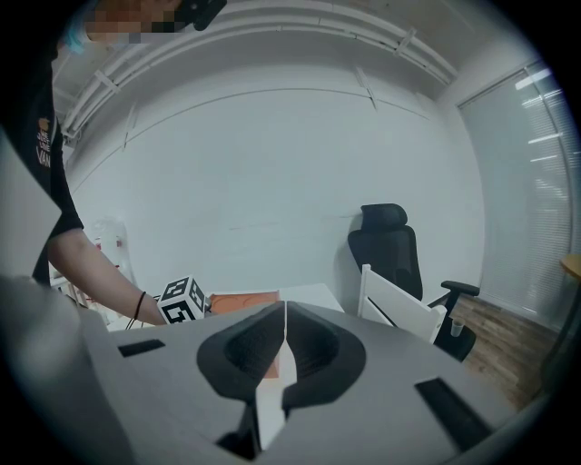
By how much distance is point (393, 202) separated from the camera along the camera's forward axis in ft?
2.90

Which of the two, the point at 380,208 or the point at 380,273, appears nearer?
the point at 380,273

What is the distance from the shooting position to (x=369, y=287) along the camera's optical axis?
46.5 centimetres

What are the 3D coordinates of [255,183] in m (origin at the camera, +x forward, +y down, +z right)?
(0.832, -0.310, -0.217)

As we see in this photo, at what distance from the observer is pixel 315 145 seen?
32.99 inches

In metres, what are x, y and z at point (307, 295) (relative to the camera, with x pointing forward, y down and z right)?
(0.534, 0.260, 0.073)

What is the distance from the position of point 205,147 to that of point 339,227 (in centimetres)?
109.5

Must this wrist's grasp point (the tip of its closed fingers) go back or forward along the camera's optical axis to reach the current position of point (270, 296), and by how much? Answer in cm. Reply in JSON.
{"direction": "forward", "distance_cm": 31.0}

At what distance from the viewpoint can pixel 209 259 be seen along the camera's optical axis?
2.767 ft

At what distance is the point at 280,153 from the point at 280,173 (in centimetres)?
14.4

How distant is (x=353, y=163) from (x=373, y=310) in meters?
0.90

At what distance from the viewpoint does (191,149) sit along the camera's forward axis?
795 millimetres

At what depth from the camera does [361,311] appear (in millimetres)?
508

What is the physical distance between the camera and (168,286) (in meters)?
0.21

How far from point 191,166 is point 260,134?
54.1 cm

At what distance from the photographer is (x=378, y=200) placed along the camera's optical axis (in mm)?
877

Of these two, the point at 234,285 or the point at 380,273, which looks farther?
the point at 234,285

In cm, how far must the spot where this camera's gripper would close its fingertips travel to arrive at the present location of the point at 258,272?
80.8

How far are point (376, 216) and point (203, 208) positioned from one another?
43.81 inches

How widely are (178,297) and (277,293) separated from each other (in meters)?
0.30

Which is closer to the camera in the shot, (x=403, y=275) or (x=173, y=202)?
(x=403, y=275)

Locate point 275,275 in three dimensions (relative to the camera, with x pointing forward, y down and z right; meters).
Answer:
(0.868, 0.281, -0.092)

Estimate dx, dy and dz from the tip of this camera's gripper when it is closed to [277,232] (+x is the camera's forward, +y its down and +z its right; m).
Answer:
(0.747, -0.056, -0.070)

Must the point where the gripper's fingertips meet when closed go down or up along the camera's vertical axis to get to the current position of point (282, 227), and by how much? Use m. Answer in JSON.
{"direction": "up", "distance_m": 0.084}

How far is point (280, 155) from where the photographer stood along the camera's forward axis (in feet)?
2.73
